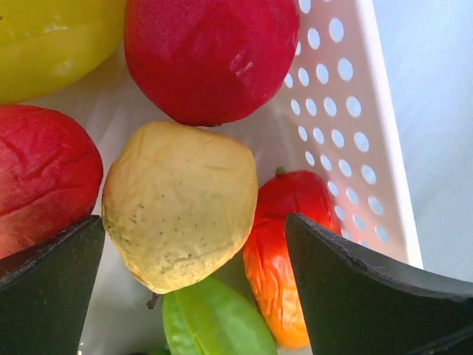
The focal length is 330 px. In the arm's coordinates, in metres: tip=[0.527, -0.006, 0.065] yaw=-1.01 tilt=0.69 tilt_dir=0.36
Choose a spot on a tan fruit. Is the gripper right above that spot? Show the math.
Tan fruit: at (181, 186)
Where the gripper would land: (192, 223)
Offset right in the image ≈ -0.006 m
Offset up in the image ≈ 0.022 m
Image right, in the arm's axes = (cos(yaw), sin(yaw)) = (cos(-1.01), sin(-1.01)) = (0.532, -0.847)
Image up, in the arm's axes = (-sin(yaw), cos(yaw)) = (0.847, 0.532)
Move = offset right × image right + offset up × image up = -0.006 × (0.532, -0.847) + 0.022 × (0.847, 0.532) = (0.015, 0.017) m
Goal = tip + move = (0.527, -0.006) + (0.015, 0.017) = (0.542, 0.011) m
Distance to move = √(0.015² + 0.017²) = 0.023 m
Lined up (within 0.02 m)? 0.023 ≥ 0.02, so no
